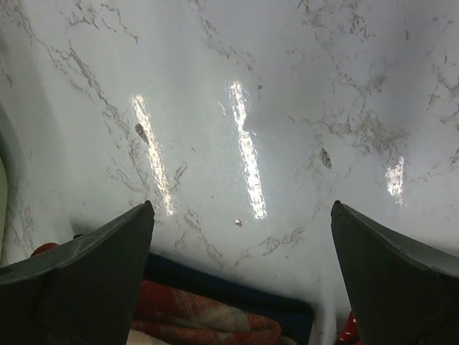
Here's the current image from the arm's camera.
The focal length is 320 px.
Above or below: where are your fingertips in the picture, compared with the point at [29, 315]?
above
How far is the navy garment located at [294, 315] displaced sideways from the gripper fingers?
0.038 meters right
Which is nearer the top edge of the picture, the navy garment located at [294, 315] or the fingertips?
the fingertips
